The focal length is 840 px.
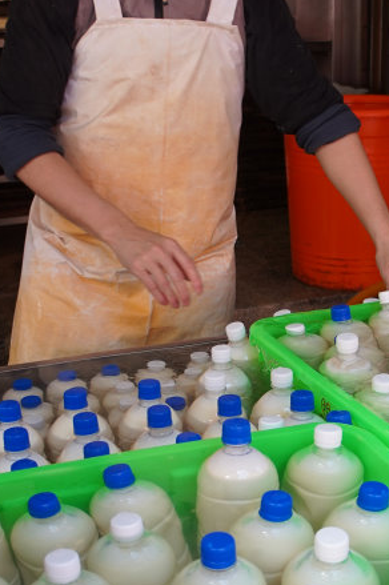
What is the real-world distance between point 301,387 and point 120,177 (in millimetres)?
863

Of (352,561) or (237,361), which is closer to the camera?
(352,561)

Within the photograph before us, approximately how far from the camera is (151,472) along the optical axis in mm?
1244

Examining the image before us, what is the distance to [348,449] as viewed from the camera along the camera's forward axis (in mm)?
1274

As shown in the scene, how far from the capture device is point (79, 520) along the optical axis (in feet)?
3.68

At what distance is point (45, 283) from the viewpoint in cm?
223

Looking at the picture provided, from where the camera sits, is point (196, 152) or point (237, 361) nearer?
point (237, 361)

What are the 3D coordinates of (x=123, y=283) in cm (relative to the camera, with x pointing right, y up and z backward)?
(-18, 2, -220)

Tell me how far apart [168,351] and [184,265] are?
1.05 feet

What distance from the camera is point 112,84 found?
208 centimetres

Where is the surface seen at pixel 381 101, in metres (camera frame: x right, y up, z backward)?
(0.95, 0.96, -4.24)

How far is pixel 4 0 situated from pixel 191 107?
331 cm

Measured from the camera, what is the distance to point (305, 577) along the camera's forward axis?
0.96 m

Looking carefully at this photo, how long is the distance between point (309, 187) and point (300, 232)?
0.93 feet

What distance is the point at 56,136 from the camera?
2.17 m

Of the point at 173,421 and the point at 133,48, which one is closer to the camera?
the point at 173,421

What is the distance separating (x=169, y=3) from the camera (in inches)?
82.0

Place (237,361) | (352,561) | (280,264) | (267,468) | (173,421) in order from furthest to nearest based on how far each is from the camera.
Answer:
1. (280,264)
2. (237,361)
3. (173,421)
4. (267,468)
5. (352,561)

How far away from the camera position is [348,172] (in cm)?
211

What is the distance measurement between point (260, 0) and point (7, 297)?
9.18 feet

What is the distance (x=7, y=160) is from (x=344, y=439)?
103 cm

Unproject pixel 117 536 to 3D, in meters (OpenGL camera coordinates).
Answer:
(-0.09, -0.30, -1.02)

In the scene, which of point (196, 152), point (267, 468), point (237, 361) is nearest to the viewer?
point (267, 468)
